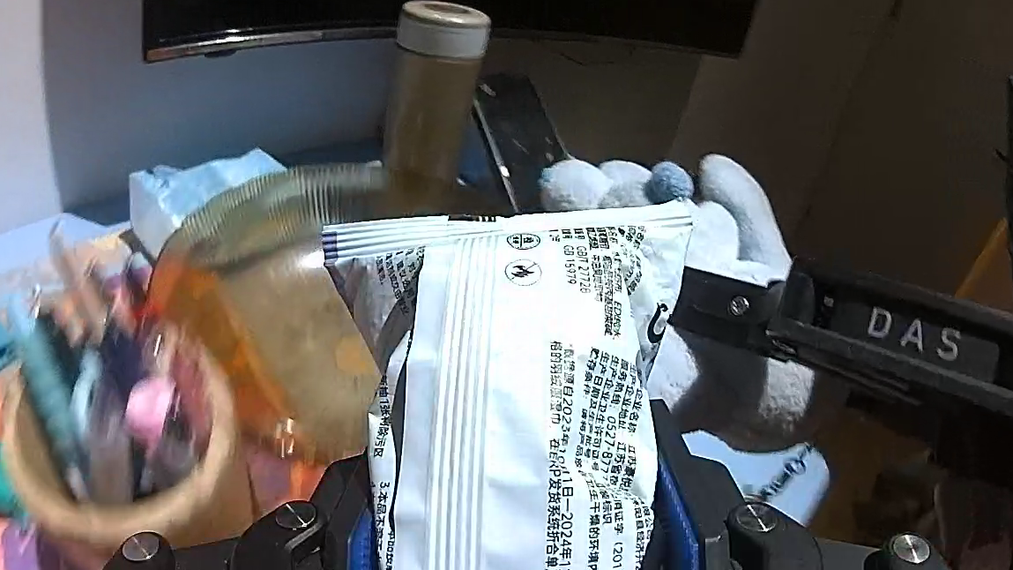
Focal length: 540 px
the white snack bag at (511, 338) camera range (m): 0.098
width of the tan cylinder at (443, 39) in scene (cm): 6.5
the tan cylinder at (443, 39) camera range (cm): 37.3
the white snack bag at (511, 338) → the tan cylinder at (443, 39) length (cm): 33.6
